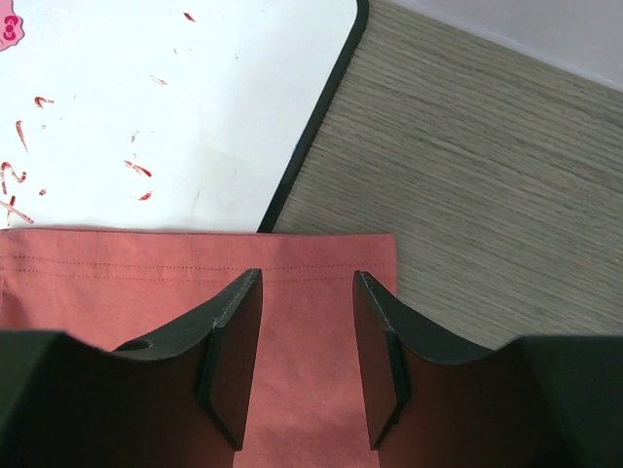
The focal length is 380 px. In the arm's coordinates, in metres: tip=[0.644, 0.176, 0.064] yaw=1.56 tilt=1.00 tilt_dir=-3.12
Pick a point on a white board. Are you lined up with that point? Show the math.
White board: pixel (171, 127)
Spot straight below the gripper: (310, 280)
Gap right in the picture: about -0.070 m
Gap up in the picture: about 0.075 m
Picture right, in the arm's axes = (cos(yaw), sin(yaw)) = (cos(1.56), sin(1.56)) = (0.011, 1.000)
Picture up, in the arm's axes = (-sin(yaw), cos(yaw)) = (-1.000, 0.011)
Move = gap right * picture right + gap up * picture up = -0.070 * (0.011, 1.000) + 0.075 * (-1.000, 0.011) = (-0.076, -0.069) m
Goal = tip + move = (0.644, 0.176) + (-0.076, -0.069) = (0.568, 0.107) m
Distance to move = sqrt((-0.076)^2 + (-0.069)^2) = 0.103 m
Lined up (within 0.02 m)? 0.103 >= 0.02, so no
